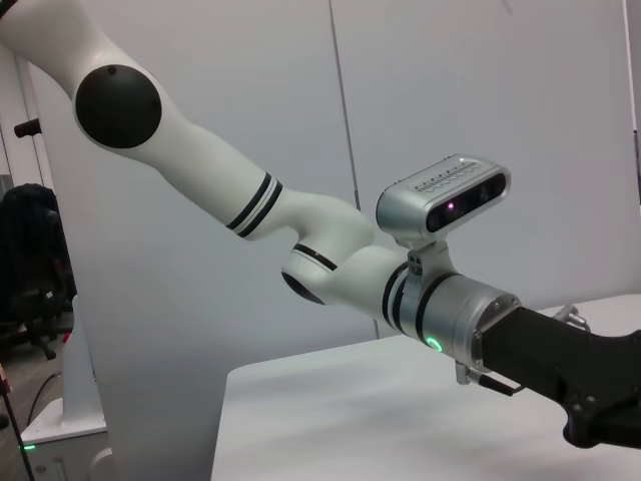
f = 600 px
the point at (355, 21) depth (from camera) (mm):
812
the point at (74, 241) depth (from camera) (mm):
825
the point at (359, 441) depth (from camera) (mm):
602
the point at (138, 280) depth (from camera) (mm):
839
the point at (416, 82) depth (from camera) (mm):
834
